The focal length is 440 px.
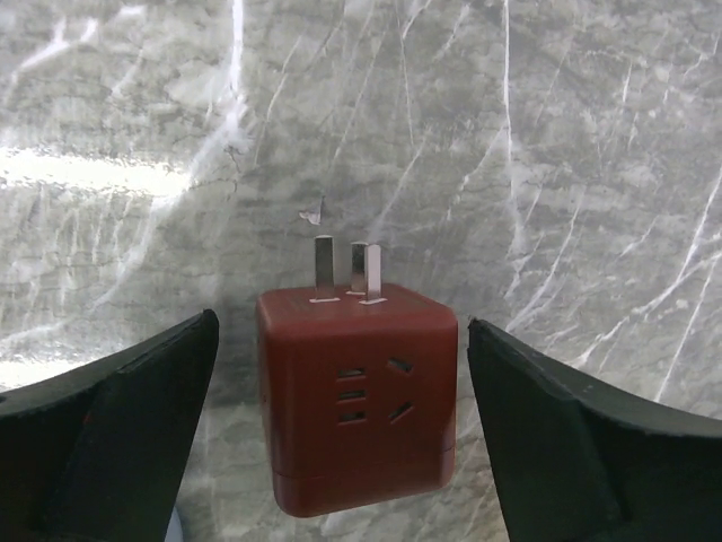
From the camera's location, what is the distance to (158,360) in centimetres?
10.6

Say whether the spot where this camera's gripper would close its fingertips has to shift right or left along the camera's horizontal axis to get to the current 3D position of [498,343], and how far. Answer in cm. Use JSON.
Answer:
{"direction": "right", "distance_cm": 4.4}

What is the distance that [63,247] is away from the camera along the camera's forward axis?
0.477ft

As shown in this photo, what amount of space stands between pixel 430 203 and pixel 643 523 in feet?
0.45

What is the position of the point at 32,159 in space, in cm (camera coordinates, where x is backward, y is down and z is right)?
(-14.0, -3.6, -10.5)

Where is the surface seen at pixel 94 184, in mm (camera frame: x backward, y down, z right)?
(-146, -30, -88)

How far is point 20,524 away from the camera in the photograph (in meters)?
0.07

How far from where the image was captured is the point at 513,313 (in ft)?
0.66

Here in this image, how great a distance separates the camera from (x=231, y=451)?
6.75 inches

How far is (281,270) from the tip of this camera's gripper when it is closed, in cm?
3.5

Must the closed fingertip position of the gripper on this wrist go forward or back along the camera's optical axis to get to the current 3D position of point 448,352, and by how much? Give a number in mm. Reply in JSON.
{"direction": "back", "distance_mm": 25}

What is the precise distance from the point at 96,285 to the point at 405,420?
0.11 metres

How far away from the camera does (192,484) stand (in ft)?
0.55

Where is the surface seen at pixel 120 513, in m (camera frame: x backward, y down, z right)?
(-0.091, 0.050, -0.050)

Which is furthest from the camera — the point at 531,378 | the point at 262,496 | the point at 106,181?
the point at 262,496

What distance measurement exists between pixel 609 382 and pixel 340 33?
20.7 cm

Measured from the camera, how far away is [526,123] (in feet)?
0.62

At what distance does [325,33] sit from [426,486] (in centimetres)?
15.6

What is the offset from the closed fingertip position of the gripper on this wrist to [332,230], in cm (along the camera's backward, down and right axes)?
(-2.2, -3.4, -0.5)

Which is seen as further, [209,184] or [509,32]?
[509,32]

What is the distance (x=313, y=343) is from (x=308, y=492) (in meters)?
0.04

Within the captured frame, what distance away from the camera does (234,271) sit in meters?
0.16

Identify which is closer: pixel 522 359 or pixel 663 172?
pixel 522 359

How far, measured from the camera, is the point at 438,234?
184mm

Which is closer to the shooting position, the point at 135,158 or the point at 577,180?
the point at 135,158

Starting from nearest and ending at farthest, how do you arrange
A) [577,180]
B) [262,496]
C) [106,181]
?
[106,181], [262,496], [577,180]

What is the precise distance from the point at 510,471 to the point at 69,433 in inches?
3.78
